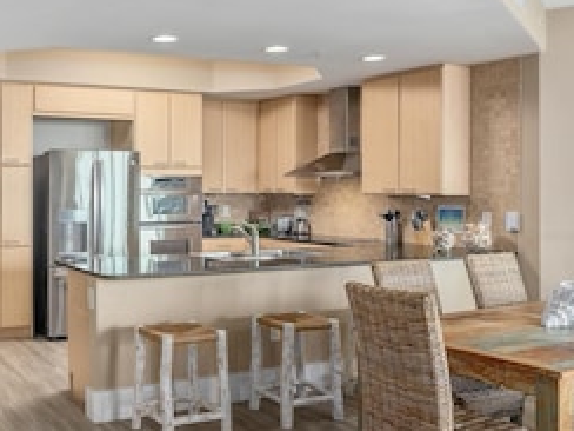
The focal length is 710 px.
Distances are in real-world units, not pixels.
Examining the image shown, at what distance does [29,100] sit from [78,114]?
469 mm

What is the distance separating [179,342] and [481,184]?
3.01m

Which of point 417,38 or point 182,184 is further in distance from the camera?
point 182,184

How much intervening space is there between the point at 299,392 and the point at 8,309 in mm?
2679

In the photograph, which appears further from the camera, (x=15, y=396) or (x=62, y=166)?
(x=62, y=166)

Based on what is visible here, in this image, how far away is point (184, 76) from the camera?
6411 millimetres

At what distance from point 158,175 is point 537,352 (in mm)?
4153

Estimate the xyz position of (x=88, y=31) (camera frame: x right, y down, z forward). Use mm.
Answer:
(-1216, -1127, 4149)

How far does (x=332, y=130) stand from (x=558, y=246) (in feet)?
7.42

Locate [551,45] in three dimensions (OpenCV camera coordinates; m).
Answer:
(1.74, -1.18, 5.33)

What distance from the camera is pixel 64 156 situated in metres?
5.80

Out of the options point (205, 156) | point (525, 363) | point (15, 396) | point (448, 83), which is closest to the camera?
point (525, 363)

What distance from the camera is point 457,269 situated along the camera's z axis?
552 cm

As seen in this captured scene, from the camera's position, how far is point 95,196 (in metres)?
5.92

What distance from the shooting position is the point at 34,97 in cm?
578

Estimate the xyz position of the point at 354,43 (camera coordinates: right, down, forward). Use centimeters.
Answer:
(40, -114, 482)

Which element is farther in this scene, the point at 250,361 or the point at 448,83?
the point at 448,83

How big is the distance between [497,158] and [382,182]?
909mm

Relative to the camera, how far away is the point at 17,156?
227 inches

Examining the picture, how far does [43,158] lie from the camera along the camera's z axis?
595cm

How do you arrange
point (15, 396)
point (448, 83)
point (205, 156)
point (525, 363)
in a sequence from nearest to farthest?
point (525, 363), point (15, 396), point (448, 83), point (205, 156)

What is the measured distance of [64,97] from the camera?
19.5 feet

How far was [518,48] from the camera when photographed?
17.2ft
